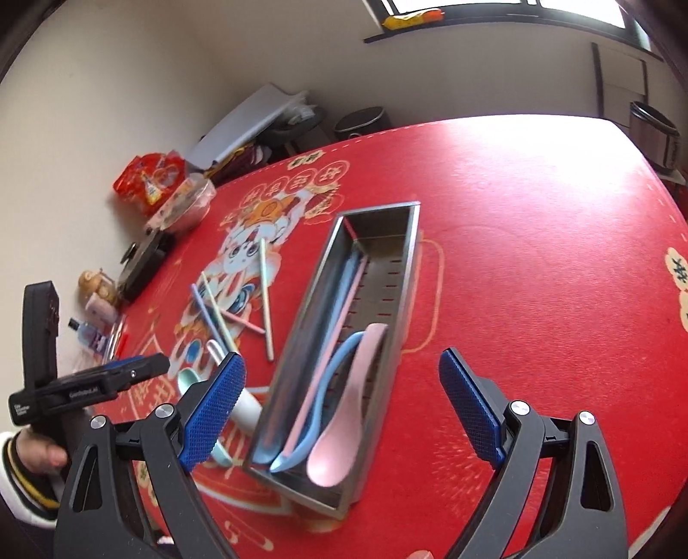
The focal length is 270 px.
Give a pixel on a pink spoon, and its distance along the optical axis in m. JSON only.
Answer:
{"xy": [344, 439], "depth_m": 0.180}

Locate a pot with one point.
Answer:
(654, 133)

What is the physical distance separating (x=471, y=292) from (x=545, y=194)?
0.560 feet

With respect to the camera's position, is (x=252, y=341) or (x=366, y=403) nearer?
(x=366, y=403)

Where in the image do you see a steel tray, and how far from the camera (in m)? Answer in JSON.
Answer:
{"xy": [406, 275], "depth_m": 0.212}

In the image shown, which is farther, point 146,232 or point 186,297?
point 146,232

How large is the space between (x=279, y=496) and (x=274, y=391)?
10.5 centimetres

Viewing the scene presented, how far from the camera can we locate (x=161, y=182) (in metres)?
0.742

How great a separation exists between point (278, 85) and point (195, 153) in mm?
554

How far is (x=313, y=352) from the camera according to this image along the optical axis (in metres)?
0.243

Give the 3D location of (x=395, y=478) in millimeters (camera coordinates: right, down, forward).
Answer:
(42, 144, 157)

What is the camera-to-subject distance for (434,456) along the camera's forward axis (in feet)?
0.512

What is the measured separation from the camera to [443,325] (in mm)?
214

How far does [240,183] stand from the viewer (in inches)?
27.16

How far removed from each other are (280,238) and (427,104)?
1.035 metres

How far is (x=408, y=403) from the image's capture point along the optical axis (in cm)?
19.0

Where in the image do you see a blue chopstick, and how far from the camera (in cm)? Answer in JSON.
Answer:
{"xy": [340, 293], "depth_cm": 27.6}

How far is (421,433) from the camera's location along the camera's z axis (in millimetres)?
171

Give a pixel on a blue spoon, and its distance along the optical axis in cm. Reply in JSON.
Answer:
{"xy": [317, 403], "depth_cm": 20.0}

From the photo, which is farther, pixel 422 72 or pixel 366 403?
pixel 422 72

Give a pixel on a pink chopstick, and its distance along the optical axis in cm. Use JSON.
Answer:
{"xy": [331, 343], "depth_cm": 24.2}

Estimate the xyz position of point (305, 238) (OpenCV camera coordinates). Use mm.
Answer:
(-48, -68, 376)

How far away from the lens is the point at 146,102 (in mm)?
706
